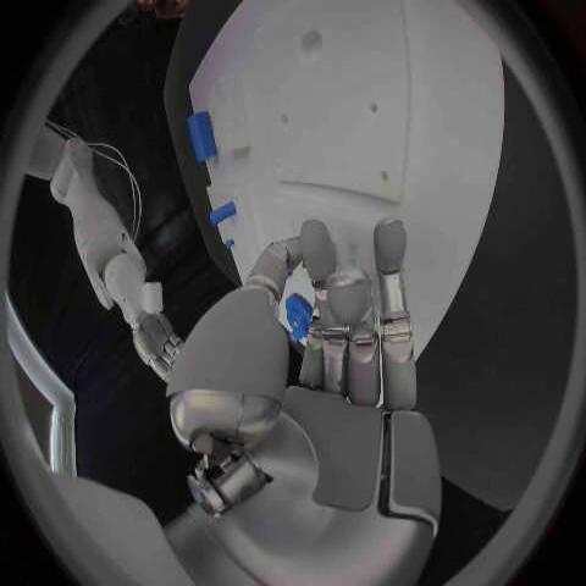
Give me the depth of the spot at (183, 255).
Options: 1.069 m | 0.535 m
1.069 m
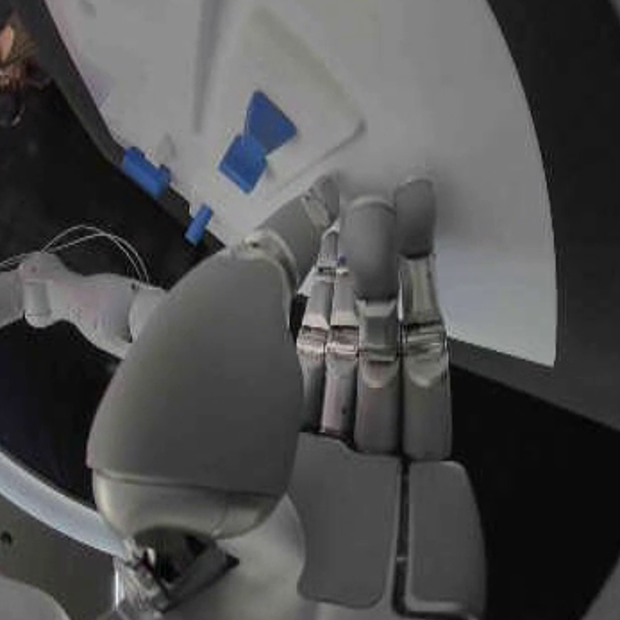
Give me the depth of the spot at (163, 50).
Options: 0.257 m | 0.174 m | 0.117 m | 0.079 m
0.079 m
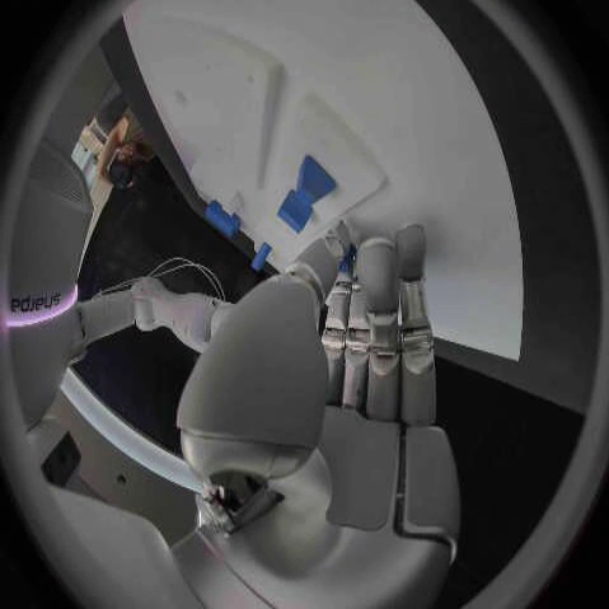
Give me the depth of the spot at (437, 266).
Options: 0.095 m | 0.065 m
0.095 m
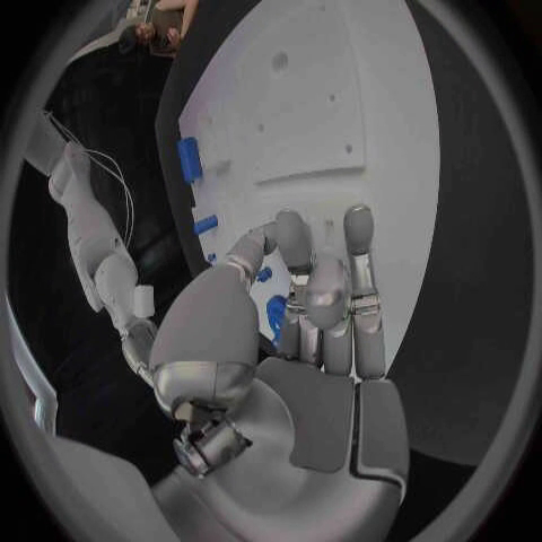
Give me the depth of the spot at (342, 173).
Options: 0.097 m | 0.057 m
0.097 m
